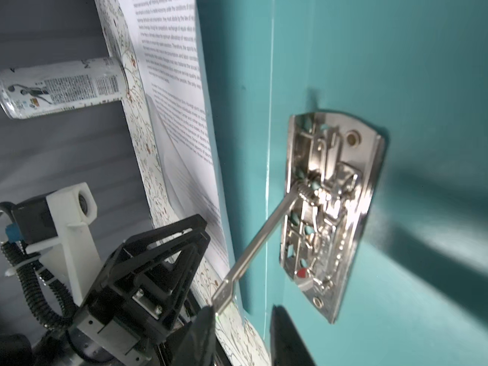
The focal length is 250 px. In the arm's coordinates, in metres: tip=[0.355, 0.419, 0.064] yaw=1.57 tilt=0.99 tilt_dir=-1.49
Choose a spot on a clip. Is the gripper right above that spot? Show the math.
Clip: pixel (328, 210)
Going straight down, the gripper lands at: (324, 261)
Offset right in the image ≈ -0.003 m
Offset up in the image ≈ 0.026 m
Image right, in the arm's axes = (cos(yaw), sin(yaw)) = (cos(1.57), sin(1.57)) = (0.001, 1.000)
Image up, in the arm's axes = (-sin(yaw), cos(yaw)) = (-1.000, 0.001)
Move = offset right × image right + offset up × image up = -0.003 × (0.001, 1.000) + 0.026 × (-1.000, 0.001) = (-0.026, -0.003) m
New position = tip + move = (0.355, 0.419) + (-0.026, -0.003) = (0.329, 0.416) m
Distance to move = √((-0.026)² + (-0.003)²) = 0.026 m
Lined up (within 0.02 m)? 0.026 ≥ 0.02, so no
